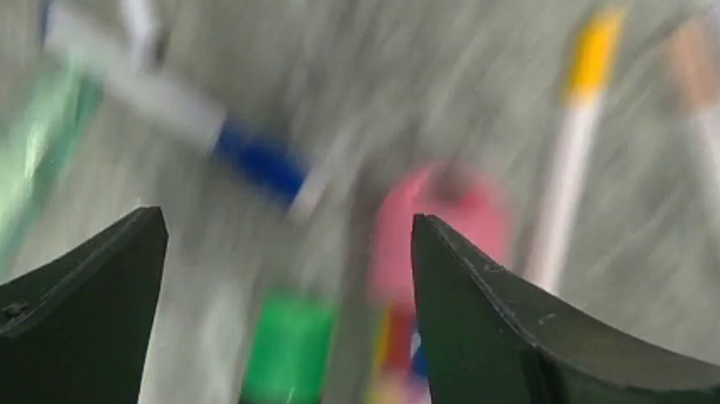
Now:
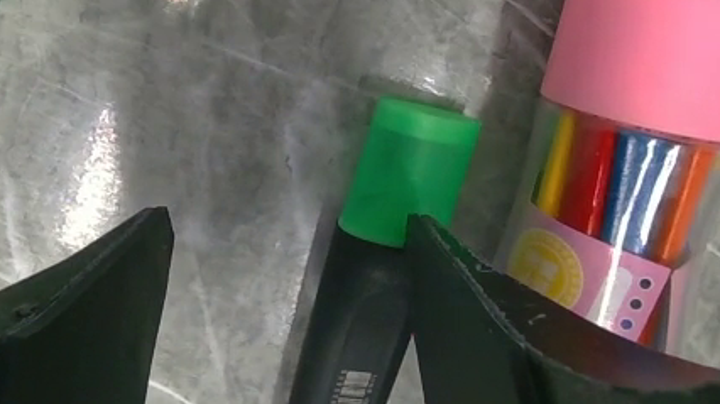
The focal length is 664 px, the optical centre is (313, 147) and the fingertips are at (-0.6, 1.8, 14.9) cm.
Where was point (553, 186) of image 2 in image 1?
[382, 352]
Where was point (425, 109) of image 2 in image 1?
[296, 307]
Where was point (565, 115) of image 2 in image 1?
[385, 305]
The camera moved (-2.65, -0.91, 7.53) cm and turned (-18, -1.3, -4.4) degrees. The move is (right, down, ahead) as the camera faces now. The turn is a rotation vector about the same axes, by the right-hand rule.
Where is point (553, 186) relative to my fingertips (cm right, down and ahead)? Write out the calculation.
Match in image 1: (382, 352)
Lens distortion: small
Without the rotation = (382, 352) rotated by (18, 1.3, 4.4) degrees = (386, 143)
Disparity in x = 386 − 553 = -167 px
Pixels from centre = 386 − 313 = 73 px
Depth = (focal length × move right − pixels from centre × move ahead) / disparity = (664 × (-2.65) − 73 × 7.53) / (-167) = (-1759.6 − 549.69) / (-167) = -2309.29 / (-167) = 13.8 cm
Right of the camera = (x − centre x) × depth / focal length = (553 − 313) × 13.8 / 664 = 5.0 cm
Down from the camera = (y − centre y) × depth / focal length = (186 − 147) × 13.8 / 664 = 0.8 cm
Offset = (right, down, depth) − fingertips = (5.0, 0.8, 13.8) − (-0.6, 1.8, 14.9) = (5.6, -1.0, -1.1) cm
Would closing now pinch that exact spot? no
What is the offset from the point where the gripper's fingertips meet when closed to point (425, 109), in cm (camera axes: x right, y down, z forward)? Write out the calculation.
Match in image 1: (296, 307)
Lens distortion: small
Without the rotation = (296, 307) rotated by (18, 1.3, 4.4) degrees = (307, 94)
Disparity in x = 307 − 425 = -118 px
Pixels from centre = 307 − 313 = -6 px
Depth = (focal length × move right − pixels from centre × move ahead) / disparity = (664 × (-2.65) − (-6) × 7.53) / (-118) = (-1759.6 − (-45.18)) / (-118) = -1714.42 / (-118) = 14.5 cm
Right of the camera = (x − centre x) × depth / focal length = (425 − 313) × 14.5 / 664 = 2.4 cm
Down from the camera = (y − centre y) × depth / focal length = (109 − 147) × 14.5 / 664 = -0.8 cm
Offset = (right, down, depth) − fingertips = (2.4, -0.8, 14.5) − (-0.6, 1.8, 14.9) = (3.0, -2.6, -0.4) cm
Would closing now pinch that exact spot? no
